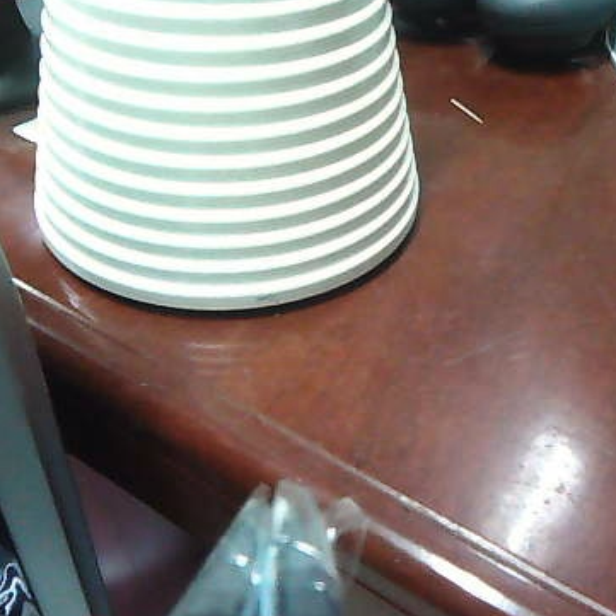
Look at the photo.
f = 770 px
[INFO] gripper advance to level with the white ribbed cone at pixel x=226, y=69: 0.207 metres.
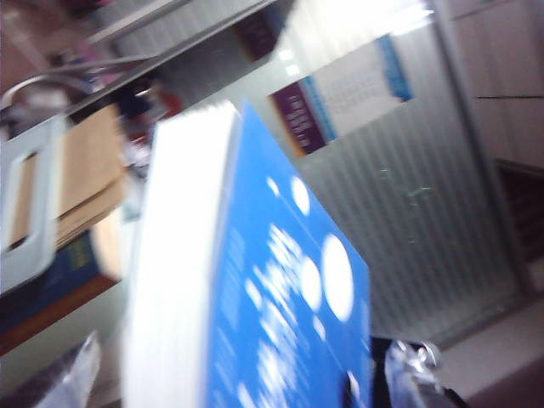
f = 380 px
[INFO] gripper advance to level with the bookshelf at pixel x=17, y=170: 0.293 metres.
